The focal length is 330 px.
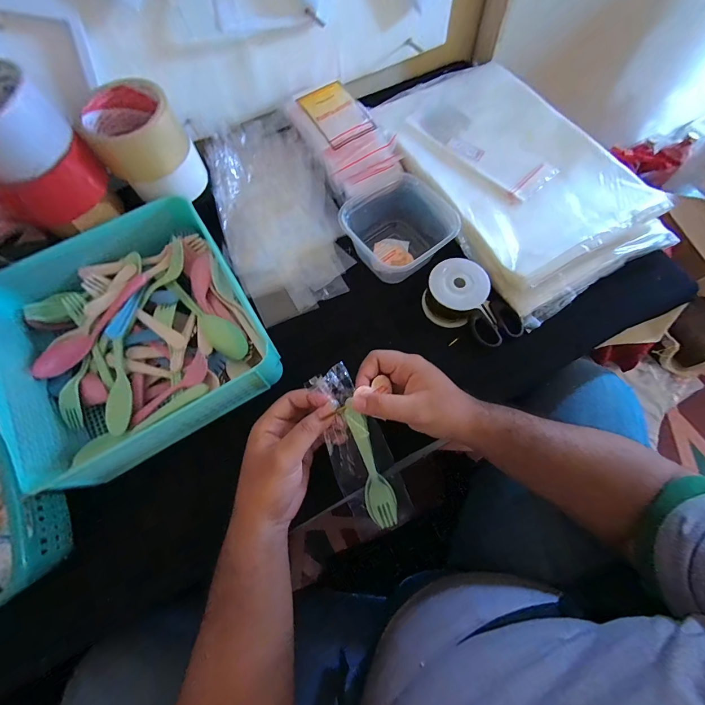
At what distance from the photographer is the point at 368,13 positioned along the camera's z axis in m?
0.44

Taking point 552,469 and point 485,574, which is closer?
point 552,469

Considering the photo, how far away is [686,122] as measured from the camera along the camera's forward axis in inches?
42.65

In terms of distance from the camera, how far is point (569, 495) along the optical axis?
12.98 inches

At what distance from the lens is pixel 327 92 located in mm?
457

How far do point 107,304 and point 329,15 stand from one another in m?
0.45

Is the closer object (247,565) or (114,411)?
(247,565)

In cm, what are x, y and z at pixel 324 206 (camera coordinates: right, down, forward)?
(-4.0, -20.2, 45.6)

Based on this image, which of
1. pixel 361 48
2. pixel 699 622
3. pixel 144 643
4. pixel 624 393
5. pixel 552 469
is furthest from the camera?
pixel 361 48

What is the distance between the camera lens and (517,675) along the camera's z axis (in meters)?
0.23

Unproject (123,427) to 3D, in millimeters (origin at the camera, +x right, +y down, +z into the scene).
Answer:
(-239, 78, 344)

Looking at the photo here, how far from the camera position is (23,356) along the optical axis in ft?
1.19

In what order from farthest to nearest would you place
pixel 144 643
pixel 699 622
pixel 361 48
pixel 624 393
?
pixel 361 48, pixel 624 393, pixel 144 643, pixel 699 622

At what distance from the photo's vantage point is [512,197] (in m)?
0.42

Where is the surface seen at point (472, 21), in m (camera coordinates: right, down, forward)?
(0.200, -0.551, 0.546)

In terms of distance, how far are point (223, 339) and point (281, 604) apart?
266 mm

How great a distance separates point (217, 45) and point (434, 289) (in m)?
0.39

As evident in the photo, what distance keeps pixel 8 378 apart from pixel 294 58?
1.700 feet

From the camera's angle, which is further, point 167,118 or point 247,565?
point 167,118

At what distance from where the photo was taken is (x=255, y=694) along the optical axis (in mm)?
267

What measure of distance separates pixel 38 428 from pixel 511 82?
0.77 m

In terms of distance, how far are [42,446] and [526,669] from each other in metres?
0.46

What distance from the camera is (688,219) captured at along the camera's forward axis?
36.56 inches
